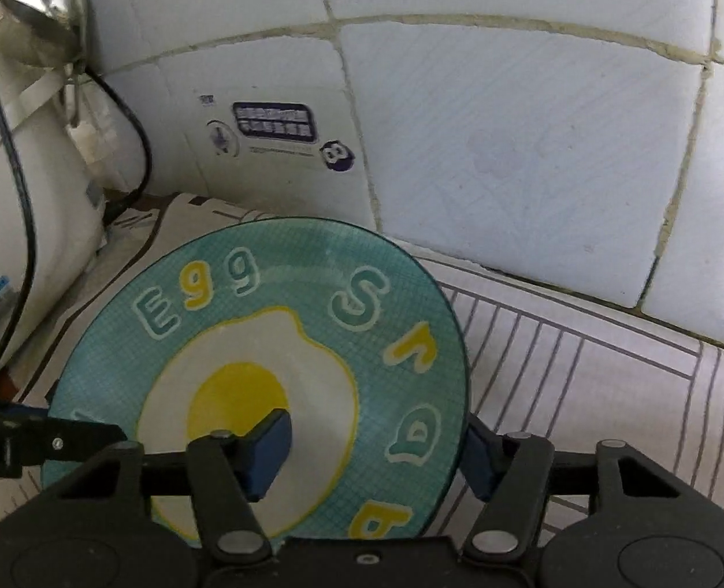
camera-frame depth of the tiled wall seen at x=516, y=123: 14.1 centimetres.
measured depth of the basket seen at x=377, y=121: Not in view.
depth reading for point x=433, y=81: 14.7 centimetres.
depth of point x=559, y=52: 11.3 centimetres.
